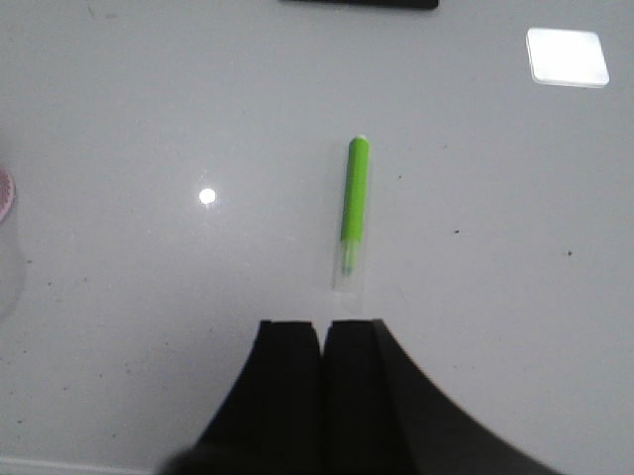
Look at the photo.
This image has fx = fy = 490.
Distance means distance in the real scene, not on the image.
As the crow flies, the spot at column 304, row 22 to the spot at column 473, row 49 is 15.8 centimetres.
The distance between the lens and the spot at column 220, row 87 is 42.4 centimetres.
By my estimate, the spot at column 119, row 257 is 34.7 centimetres from the camera.
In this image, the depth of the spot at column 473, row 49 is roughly 44.5 centimetres.
